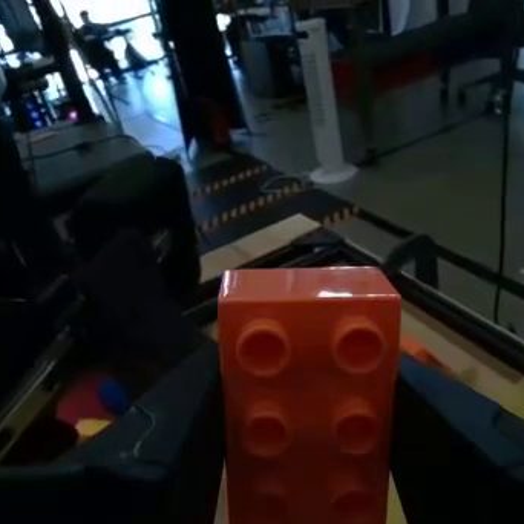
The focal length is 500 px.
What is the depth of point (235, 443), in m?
0.09
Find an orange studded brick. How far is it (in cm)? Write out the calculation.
Location: (310, 389)
Opposite edges: (225, 409), (393, 409)
Size in the image = 393 - 225 = 168 px
Actual size: about 3.0 cm
Distance from the camera = focal length * actual size / size in the image = 500 * 3.0 / 168 = 8.9 cm
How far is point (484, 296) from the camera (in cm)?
190.3
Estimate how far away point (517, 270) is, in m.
2.00
